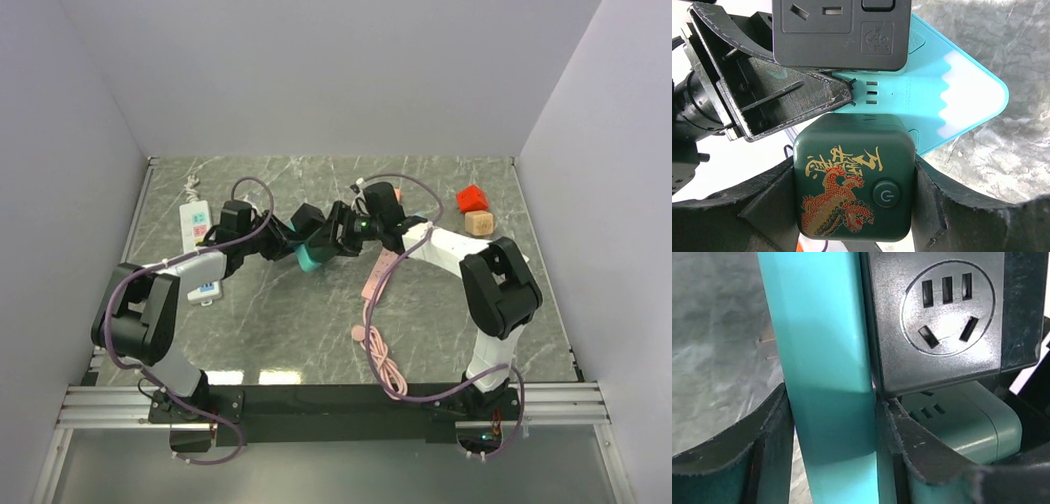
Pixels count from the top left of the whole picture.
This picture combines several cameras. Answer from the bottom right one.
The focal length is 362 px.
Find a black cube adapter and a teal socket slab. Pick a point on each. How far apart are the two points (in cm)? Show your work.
Black cube adapter: at (946, 292), depth ≈ 11.9 cm
Teal socket slab: at (817, 311), depth ≈ 11.7 cm
Difference across the image ≈ 4.3 cm
Depth difference = 11.9 − 11.7 = 0.2 cm
Total distance = √(difference across the image² + depth difference²) = √(4.3² + 0.2²) = 4.3 cm
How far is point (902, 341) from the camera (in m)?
0.123
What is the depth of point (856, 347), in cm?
12.4
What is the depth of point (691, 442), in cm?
21.0
